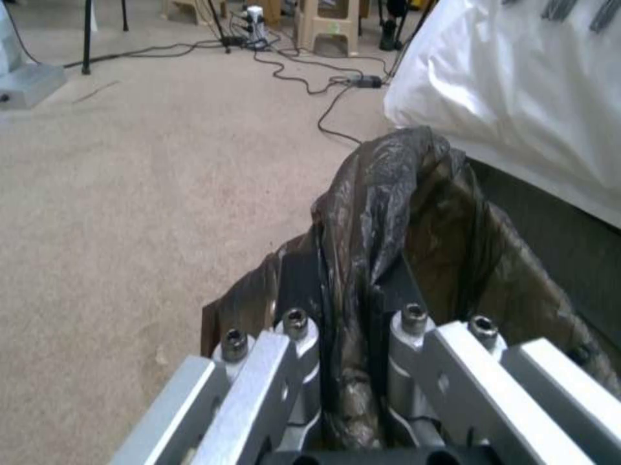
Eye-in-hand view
What's the camera depth reading for pixel x=473, y=30? Use cm. A rough figure will do. Answer in JSON. -> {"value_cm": 57}
What's the camera depth reading for pixel x=315, y=155? Use cm. A rough figure will do. Answer in JSON. -> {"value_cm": 102}
What's the camera depth reading for pixel x=376, y=112? Use cm. A rough figure will do. Answer in JSON. -> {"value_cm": 134}
What's the camera depth reading for pixel x=154, y=108? Use cm. A rough figure will do. Answer in JSON. -> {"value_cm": 116}
What's the camera depth reading for pixel x=228, y=179? Use cm. A rough figure will do. Answer in JSON. -> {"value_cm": 88}
What's the camera depth reading for pixel x=541, y=59? Use cm. A rough figure will do. Answer in JSON. -> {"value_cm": 49}
Distance between pixel x=376, y=112 and pixel x=541, y=59 please
Use cm. A rough figure will do. Answer in JSON. -> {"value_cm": 87}
